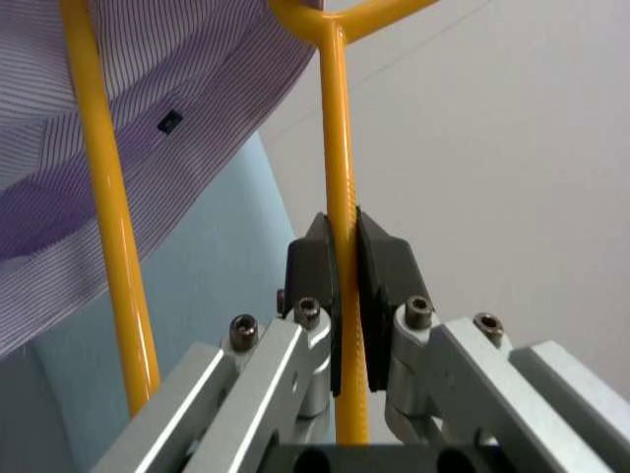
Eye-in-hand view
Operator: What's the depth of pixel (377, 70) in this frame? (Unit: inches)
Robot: 25
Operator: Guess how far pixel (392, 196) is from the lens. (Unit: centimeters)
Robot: 62
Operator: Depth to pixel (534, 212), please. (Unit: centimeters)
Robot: 60
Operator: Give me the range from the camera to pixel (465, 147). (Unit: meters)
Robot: 0.62
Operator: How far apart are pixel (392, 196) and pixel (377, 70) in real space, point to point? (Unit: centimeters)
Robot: 19
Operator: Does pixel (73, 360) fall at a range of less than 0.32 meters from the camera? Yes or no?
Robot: no
